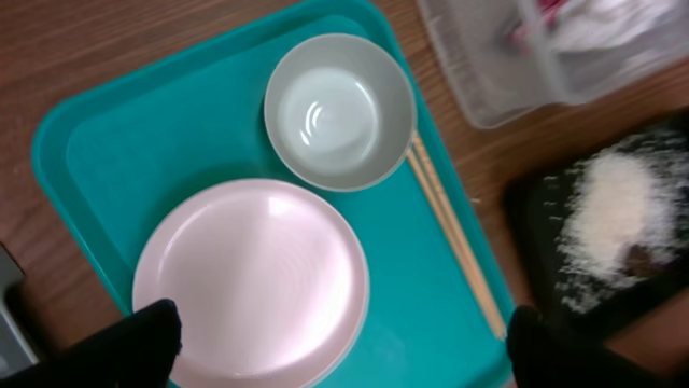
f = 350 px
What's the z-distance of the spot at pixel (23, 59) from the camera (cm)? 26.4
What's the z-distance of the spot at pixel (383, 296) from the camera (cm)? 34.1
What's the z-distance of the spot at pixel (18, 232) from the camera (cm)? 26.7
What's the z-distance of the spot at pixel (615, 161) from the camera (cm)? 40.3
